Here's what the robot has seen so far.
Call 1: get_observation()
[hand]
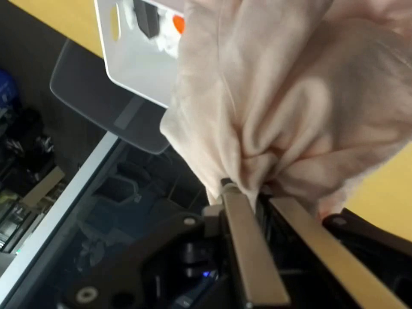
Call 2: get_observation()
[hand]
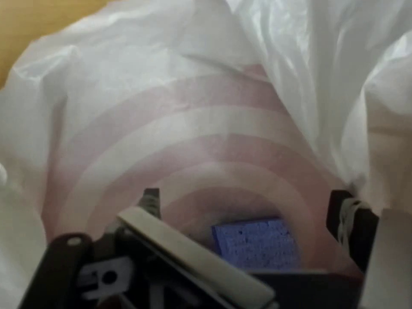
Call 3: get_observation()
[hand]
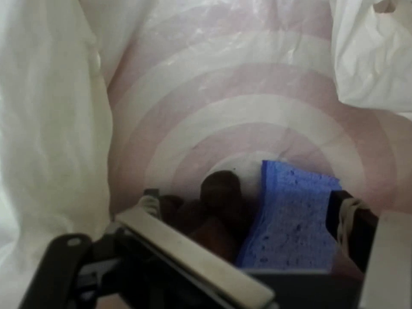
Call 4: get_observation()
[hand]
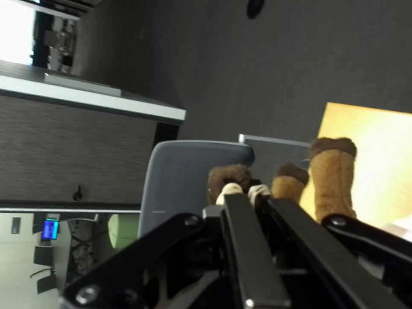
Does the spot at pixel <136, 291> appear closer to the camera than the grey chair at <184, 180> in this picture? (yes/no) yes
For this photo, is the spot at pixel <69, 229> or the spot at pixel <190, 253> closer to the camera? the spot at pixel <190, 253>
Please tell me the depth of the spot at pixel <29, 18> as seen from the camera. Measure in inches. 143.8 in
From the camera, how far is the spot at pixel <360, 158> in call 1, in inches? 6.1 in
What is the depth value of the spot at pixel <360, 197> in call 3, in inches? 10.0 in
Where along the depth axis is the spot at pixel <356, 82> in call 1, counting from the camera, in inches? 6.2 in
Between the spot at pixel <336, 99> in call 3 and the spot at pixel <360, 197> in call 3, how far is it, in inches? 3.2 in
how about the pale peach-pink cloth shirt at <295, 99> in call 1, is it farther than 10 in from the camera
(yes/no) no
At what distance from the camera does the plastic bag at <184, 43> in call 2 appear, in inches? 7.9 in
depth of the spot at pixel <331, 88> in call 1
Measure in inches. 5.9 in
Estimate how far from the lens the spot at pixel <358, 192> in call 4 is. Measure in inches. 21.4 in
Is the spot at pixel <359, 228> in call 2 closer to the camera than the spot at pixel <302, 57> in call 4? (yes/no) yes
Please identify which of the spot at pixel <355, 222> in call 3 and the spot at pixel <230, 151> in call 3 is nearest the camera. the spot at pixel <355, 222> in call 3
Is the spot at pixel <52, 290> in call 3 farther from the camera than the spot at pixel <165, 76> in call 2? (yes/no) no
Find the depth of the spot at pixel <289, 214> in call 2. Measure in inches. 10.4 in
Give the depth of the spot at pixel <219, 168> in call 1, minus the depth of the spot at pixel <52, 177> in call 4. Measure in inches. -83.9 in
